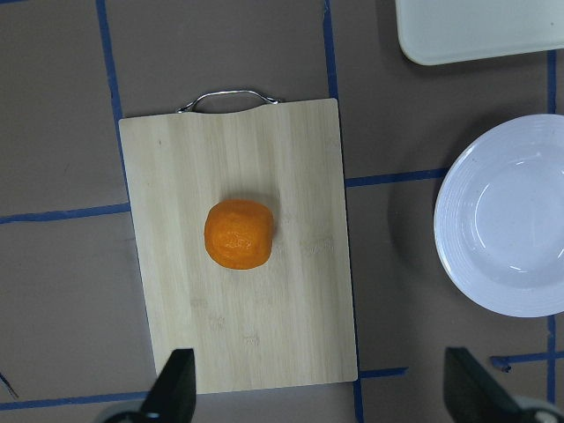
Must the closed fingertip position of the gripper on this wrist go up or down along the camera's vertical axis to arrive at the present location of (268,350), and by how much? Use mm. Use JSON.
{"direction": "down", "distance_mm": 105}

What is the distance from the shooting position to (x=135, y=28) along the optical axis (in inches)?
17.49

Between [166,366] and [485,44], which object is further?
[485,44]

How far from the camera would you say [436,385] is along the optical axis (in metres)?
0.50

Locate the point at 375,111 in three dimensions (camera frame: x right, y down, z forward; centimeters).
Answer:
(10.2, -11.3, 45.5)

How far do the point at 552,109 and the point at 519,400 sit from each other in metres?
0.35

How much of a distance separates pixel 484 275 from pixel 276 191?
9.90 inches

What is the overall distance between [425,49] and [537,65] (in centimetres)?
12.6

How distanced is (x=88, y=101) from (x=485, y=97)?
44.0 cm

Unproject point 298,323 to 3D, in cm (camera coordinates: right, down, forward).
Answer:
(1.6, 13.0, 48.1)

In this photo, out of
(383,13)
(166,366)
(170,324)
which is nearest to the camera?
(166,366)

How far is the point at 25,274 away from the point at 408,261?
455 millimetres

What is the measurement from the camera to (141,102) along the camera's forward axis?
45.6cm

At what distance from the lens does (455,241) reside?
450mm

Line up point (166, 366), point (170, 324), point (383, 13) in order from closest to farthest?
1. point (166, 366)
2. point (383, 13)
3. point (170, 324)

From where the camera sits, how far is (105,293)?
490 mm

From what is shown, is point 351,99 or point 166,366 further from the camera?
point 351,99

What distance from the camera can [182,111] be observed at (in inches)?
17.85

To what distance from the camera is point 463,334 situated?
0.49 metres

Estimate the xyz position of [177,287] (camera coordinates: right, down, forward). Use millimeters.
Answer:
(-124, 87, 475)

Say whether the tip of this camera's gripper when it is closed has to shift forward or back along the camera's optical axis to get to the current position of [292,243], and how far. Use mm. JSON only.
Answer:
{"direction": "forward", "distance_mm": 307}

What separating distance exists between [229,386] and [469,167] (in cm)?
37.1

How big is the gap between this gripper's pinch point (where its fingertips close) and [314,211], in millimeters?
308

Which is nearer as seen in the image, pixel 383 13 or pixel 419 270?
pixel 383 13

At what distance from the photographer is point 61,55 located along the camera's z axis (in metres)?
0.45

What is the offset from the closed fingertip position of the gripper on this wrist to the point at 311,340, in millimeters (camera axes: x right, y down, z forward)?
(20, 93, 323)

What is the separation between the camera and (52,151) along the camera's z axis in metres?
0.47
